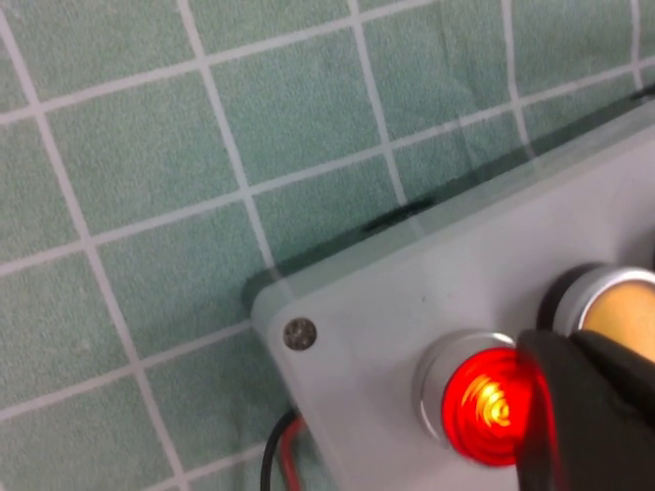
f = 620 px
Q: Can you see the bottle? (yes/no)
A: No.
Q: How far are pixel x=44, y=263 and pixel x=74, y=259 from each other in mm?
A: Approx. 8 mm.
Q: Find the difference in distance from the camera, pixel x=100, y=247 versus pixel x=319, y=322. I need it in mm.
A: Approx. 51 mm.
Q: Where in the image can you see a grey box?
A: x=409, y=297
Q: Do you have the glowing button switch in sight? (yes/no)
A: Yes.
